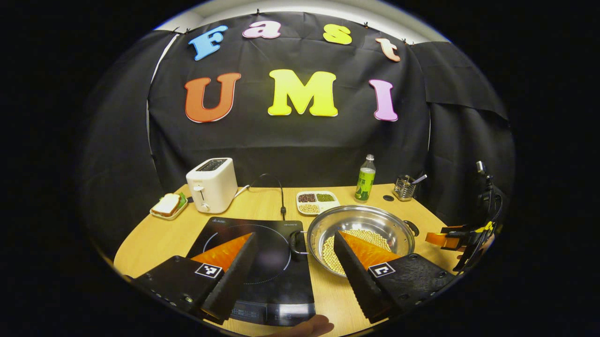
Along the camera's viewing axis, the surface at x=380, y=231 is 0.319 metres out.
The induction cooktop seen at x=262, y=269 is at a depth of 0.216 metres.
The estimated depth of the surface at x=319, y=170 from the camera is 0.762 metres.
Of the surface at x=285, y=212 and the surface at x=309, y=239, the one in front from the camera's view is the surface at x=309, y=239.
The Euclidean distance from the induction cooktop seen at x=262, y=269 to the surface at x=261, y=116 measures 0.660 metres.
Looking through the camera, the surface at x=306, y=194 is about 0.578 metres away.
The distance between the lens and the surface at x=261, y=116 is 0.637 metres.
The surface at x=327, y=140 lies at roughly 0.711 metres from the camera.
